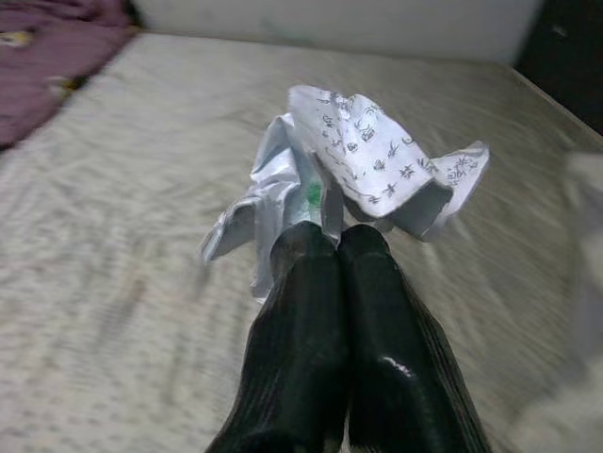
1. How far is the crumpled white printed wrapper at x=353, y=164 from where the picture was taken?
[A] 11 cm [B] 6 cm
[A] 11 cm
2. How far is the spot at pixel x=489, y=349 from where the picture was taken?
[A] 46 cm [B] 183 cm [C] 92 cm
[A] 46 cm
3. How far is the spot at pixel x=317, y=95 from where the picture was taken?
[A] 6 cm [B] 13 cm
[B] 13 cm
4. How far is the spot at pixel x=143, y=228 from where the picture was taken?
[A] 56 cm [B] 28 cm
[A] 56 cm
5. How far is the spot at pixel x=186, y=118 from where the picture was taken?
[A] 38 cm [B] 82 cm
[B] 82 cm
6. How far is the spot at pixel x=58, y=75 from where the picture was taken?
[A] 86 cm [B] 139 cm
[A] 86 cm
